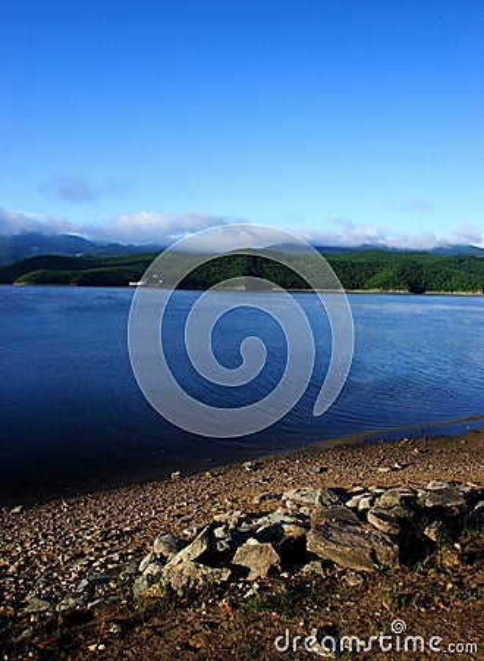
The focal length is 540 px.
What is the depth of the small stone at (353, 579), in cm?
597.7
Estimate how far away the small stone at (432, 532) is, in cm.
702.5
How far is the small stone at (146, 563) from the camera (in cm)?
714.5
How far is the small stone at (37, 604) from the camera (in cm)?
639.3
